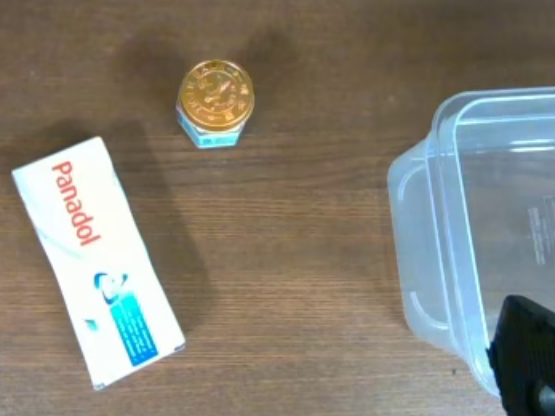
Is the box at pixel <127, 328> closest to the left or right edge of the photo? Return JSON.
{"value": "left"}

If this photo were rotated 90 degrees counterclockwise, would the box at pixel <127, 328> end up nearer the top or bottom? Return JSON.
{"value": "bottom"}

